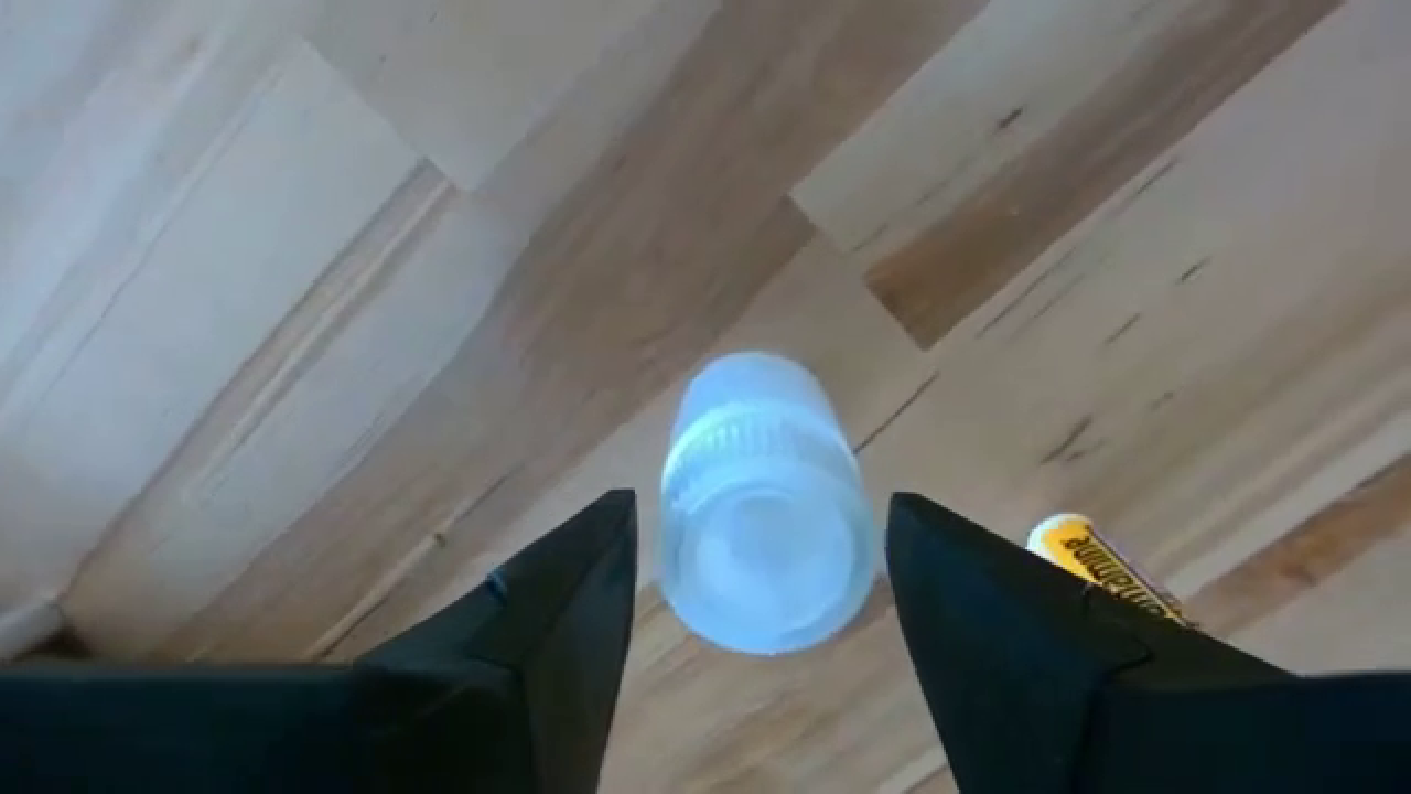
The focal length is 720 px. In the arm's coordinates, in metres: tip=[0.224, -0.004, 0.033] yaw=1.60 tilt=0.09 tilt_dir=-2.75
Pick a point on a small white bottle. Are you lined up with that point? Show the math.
Small white bottle: at (759, 530)
Going straight down, the gripper lands at: (776, 528)
Gap right in the picture: about -0.003 m
Gap up in the picture: about 0.003 m
Picture right, in the arm's axes = (cos(yaw), sin(yaw)) = (cos(1.60), sin(1.60)) = (-0.029, 1.000)
Picture up, in the arm's axes = (-sin(yaw), cos(yaw)) = (-1.000, -0.029)
Move = gap right * picture right + gap up * picture up = -0.003 * (-0.029, 1.000) + 0.003 * (-1.000, -0.029) = (-0.003, -0.003) m
Goal = tip + move = (0.224, -0.004) + (-0.003, -0.003) = (0.221, -0.007) m
Length of the move = sqrt((-0.003)^2 + (-0.003)^2) = 0.004 m
Lined up (within 0.02 m)? 0.004 < 0.02, so yes
